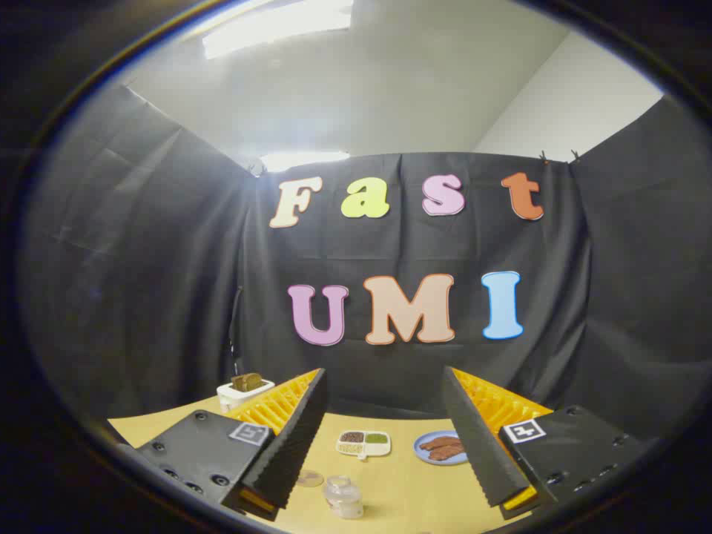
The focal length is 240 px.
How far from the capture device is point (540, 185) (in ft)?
2.823

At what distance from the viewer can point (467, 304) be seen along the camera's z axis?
32.52 inches

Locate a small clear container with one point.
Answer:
(344, 497)

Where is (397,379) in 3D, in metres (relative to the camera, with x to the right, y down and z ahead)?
(0.146, 0.499, 0.840)

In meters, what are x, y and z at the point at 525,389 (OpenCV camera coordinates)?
(0.620, 0.533, 0.640)

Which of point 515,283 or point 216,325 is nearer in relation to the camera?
point 515,283

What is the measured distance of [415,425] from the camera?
601 millimetres

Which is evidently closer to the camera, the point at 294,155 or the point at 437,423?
the point at 437,423

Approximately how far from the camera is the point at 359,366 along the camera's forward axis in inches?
35.50

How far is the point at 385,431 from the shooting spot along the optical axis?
0.576m

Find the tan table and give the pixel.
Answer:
(401, 497)

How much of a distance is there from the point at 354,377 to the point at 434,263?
62.2 cm

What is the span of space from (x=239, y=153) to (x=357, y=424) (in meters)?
1.980

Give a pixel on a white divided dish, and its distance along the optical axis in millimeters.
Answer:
(363,443), 492 millimeters

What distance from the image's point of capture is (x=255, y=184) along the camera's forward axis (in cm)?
144.3

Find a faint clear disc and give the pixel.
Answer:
(310,478)

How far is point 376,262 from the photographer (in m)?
0.975

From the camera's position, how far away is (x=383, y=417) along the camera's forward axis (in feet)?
2.716

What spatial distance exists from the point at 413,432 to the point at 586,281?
3.089 feet

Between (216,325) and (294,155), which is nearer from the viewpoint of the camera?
(216,325)

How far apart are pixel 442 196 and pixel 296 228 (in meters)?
0.716
